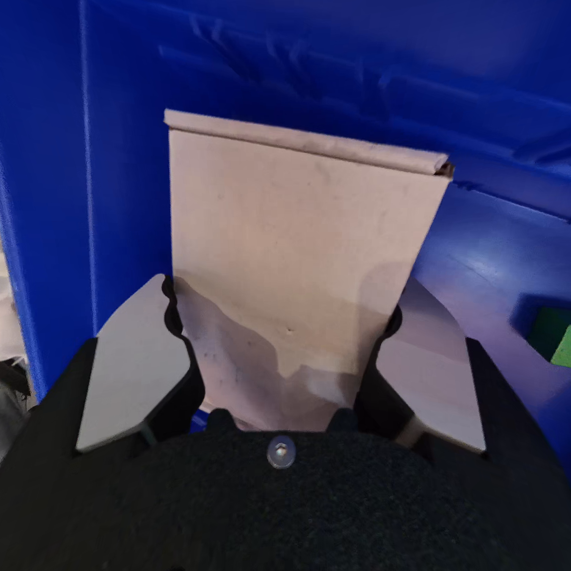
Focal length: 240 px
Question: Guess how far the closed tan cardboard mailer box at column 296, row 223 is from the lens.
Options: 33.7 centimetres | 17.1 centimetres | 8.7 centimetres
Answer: 8.7 centimetres

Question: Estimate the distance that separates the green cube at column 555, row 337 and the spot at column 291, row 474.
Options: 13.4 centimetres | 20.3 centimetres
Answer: 13.4 centimetres

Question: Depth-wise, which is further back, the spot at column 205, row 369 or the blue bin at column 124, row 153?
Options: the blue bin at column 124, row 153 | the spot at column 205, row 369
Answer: the spot at column 205, row 369

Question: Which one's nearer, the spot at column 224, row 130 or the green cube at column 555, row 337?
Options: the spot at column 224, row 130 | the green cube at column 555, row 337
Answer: the spot at column 224, row 130

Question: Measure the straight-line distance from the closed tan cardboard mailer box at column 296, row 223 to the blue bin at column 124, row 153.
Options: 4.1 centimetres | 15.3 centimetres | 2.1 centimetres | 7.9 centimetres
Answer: 7.9 centimetres

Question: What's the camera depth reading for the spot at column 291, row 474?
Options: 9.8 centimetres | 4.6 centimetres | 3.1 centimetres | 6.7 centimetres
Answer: 4.6 centimetres

